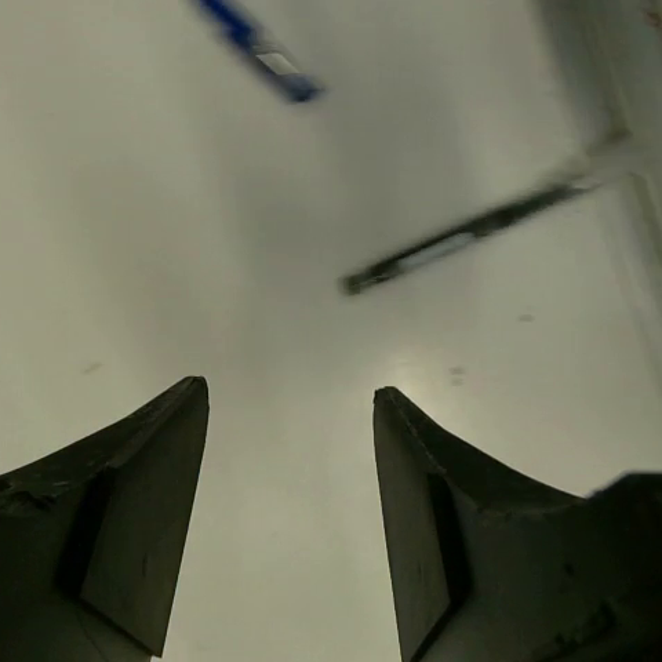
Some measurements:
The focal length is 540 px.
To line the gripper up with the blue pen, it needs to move 2.4cm to the left.
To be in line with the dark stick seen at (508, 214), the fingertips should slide 9.3cm to the right.
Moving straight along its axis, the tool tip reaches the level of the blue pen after 16.7cm.
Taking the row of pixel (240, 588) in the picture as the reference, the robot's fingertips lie above it.
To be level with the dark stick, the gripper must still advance 11.4cm.
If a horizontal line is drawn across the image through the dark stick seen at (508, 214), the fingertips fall below it.
